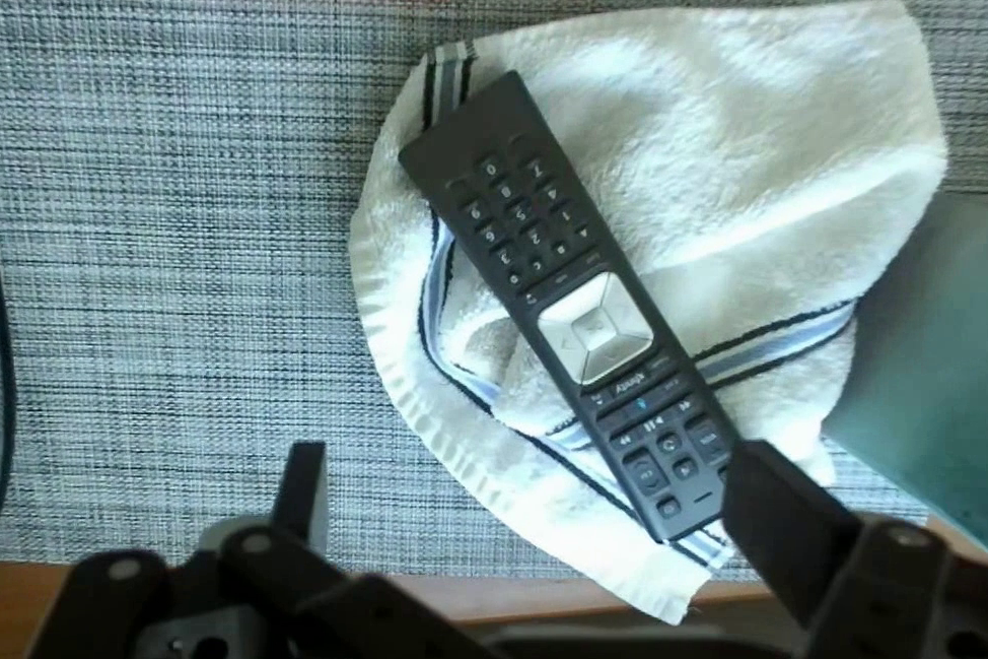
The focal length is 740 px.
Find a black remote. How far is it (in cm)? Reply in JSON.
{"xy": [578, 305], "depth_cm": 27.4}
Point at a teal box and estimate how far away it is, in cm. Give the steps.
Pixel: (942, 376)
Opposite edges: (928, 210), (928, 506)
Span in the image = 506 − 210 = 296 px
Actual span ≈ 10.8 cm
Distance from the camera = focal length × actual span ÷ span in the image = 740 × 10.8 ÷ 296 = 27.0 cm
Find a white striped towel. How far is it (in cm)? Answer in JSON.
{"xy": [751, 172], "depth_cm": 26.4}
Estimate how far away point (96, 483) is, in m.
0.346
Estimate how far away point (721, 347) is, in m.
0.298
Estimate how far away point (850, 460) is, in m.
0.338
